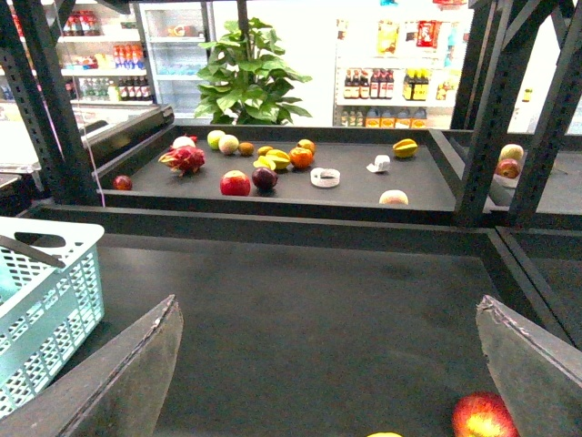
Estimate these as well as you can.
nearest to cam (the black frame post @ <55, 109>|the surface at <371, 420>)	surface at <371, 420>
depth reading for the surface at <270, 161> (inches)	50.2
depth to the surface at <159, 127> (inches)	59.9
Euclidean the black frame post @ <55, 109>–the surface at <226, 244> (inches)	20.6
camera-to-surface at <474, 154> distance (inches)	30.1
